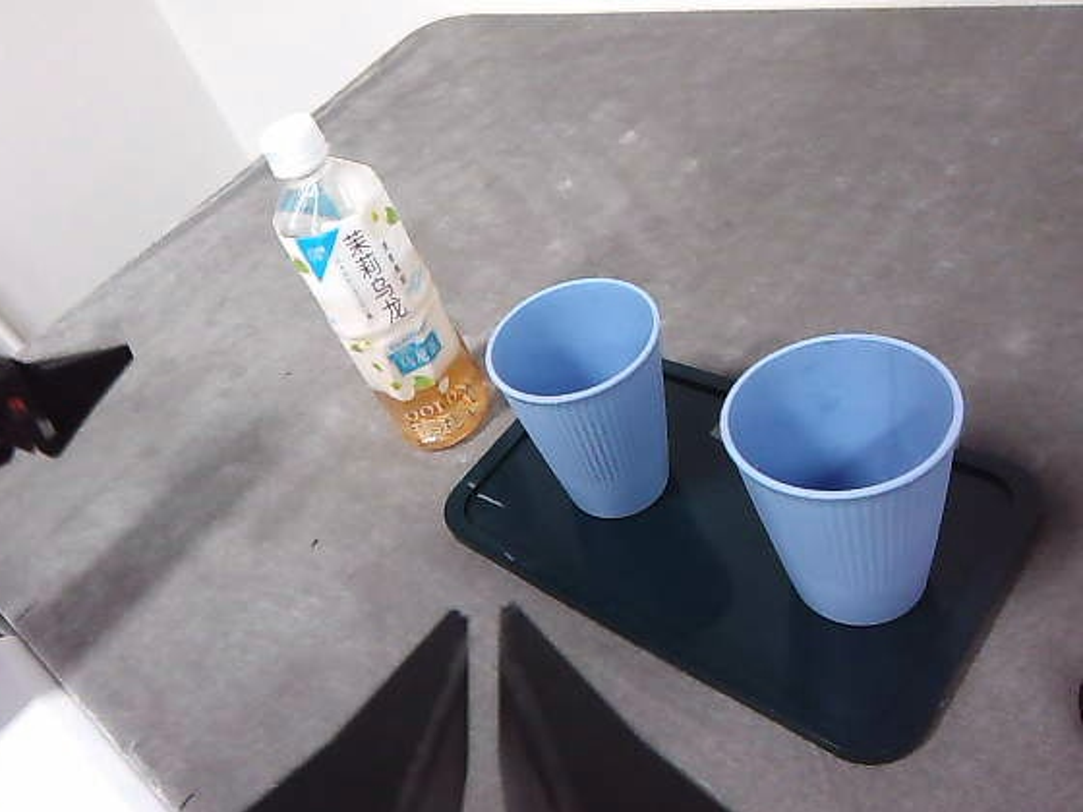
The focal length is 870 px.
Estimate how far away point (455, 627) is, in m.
0.114
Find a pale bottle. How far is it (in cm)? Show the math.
Pixel: (372, 294)
Opposite edges: (321, 309), (420, 256)
Apparent size = sqrt((420 - 321)^2 + (309 - 256)^2) = 112 px
Physical size: about 5.9 cm
Depth = focal length * physical size / apparent size = 870 * 5.9 / 112 = 45.8 cm
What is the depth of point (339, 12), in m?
1.048
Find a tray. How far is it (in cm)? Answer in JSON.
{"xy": [699, 615], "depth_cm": 40.2}
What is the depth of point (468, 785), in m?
0.391
